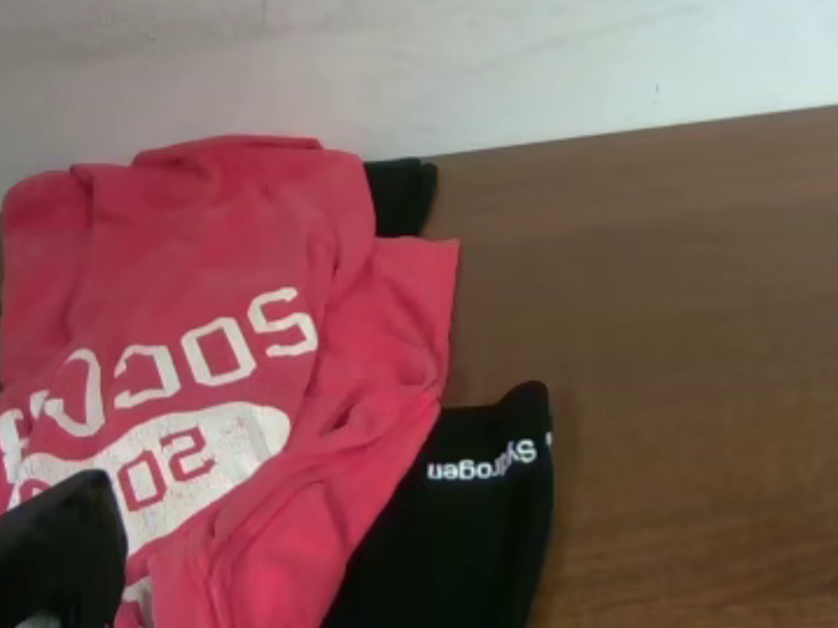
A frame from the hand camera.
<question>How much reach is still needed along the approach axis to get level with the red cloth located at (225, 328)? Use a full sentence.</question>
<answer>The approach-axis offset between the TCP and the red cloth located at (225, 328) is 0.256 m.</answer>
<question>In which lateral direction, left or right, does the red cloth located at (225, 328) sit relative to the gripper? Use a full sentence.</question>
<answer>To reach the red cloth located at (225, 328), the hand has to go left.</answer>
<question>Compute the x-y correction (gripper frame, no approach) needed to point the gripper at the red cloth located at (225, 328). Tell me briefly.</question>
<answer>You'd move 0.137 m left and 0.138 m down.</answer>
